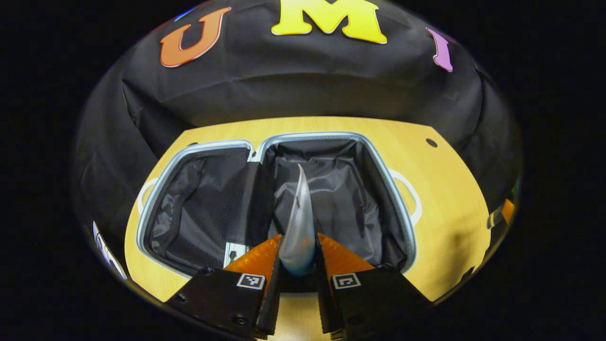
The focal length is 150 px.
The suitcase located at <265, 147> appears at a camera distance of 10.9 inches.
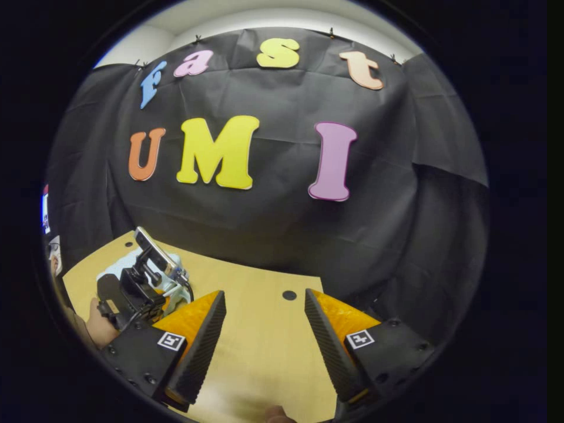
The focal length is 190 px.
The table located at <265, 347> appears at a camera distance of 15.8 inches.
